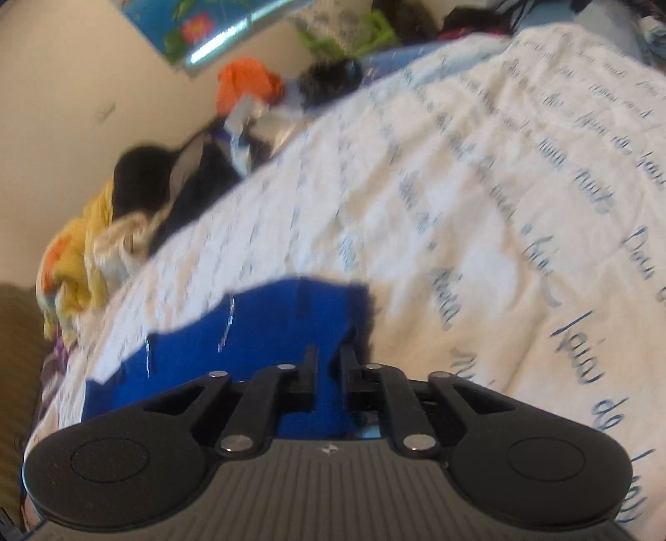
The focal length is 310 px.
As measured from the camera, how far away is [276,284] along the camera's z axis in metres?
0.272

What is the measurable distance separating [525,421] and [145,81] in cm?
229.6

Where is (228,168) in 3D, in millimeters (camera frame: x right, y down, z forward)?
(-226, -250, 645)

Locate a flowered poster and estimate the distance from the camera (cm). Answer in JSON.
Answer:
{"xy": [200, 29], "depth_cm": 143.0}

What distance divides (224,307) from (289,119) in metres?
0.483

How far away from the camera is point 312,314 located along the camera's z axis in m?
0.225

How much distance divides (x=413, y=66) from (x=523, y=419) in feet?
1.731

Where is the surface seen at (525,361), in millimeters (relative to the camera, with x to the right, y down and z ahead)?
(99, 41, 131)

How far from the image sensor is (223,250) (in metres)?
0.417

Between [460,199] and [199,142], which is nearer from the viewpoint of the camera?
[460,199]

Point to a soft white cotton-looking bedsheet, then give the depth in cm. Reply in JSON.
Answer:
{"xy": [478, 199], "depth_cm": 20.7}

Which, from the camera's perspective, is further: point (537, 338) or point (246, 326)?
point (246, 326)

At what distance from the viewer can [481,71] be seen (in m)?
0.314

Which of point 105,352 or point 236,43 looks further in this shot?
point 236,43

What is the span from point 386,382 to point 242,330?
20.6 centimetres

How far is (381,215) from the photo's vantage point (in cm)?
25.9

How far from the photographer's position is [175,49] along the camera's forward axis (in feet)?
4.713

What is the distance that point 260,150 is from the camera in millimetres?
619

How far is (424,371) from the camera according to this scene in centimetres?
16.1
